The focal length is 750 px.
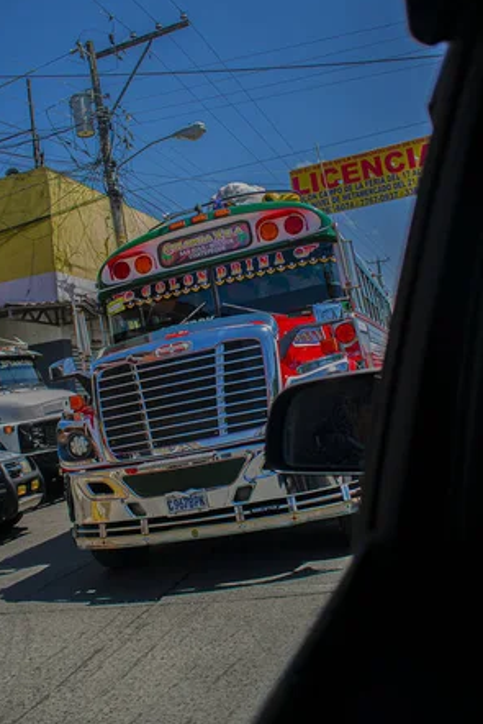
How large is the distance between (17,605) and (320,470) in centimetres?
466

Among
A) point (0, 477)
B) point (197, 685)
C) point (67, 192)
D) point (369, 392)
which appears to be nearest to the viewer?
point (369, 392)

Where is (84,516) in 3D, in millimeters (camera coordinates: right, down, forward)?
(-1279, 1255, 6123)

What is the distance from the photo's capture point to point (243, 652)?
14.3 feet

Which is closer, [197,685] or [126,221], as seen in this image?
[197,685]

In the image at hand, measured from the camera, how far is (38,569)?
740 centimetres

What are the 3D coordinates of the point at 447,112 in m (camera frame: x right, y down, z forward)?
(0.35, -0.43, 1.26)

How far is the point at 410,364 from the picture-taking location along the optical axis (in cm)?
139

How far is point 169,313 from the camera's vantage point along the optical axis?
740 centimetres

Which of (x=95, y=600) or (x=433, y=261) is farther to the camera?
(x=95, y=600)

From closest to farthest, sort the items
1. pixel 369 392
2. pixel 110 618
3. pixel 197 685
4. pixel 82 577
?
pixel 369 392
pixel 197 685
pixel 110 618
pixel 82 577

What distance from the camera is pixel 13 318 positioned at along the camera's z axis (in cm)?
2308

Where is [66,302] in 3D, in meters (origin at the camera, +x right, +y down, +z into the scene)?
(-5.54, -1.90, 23.44)

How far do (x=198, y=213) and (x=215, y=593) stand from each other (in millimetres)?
3606

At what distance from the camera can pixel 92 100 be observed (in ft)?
64.7

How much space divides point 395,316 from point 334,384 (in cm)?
78

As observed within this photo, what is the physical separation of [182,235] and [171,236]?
0.13 m

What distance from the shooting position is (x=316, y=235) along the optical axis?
269 inches

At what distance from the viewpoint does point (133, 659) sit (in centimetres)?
450

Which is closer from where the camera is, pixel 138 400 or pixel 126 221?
pixel 138 400

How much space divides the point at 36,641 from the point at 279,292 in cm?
361

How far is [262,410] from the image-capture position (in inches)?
233

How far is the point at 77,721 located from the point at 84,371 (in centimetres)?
408
